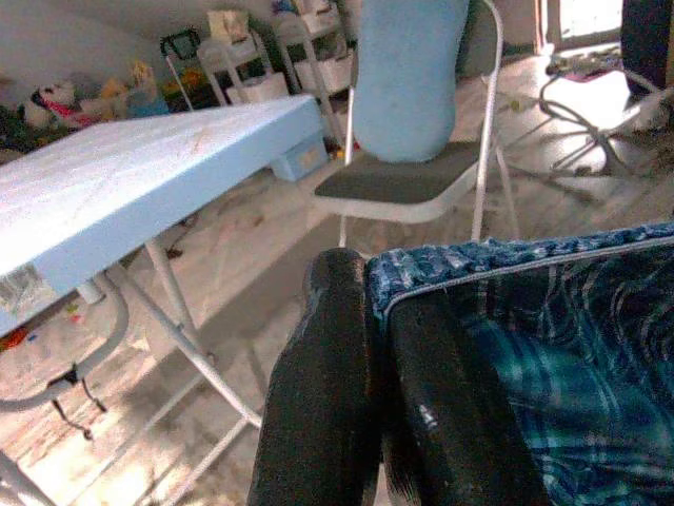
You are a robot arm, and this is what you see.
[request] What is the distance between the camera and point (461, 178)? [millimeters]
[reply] 949 millimeters
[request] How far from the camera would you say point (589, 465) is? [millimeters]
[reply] 101 millimeters
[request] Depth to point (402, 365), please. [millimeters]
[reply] 62 millimeters
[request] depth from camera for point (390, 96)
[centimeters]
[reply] 104.5 centimeters
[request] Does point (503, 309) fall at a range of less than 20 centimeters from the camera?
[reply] yes
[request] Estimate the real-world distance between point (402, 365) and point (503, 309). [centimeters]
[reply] 4.3 centimeters
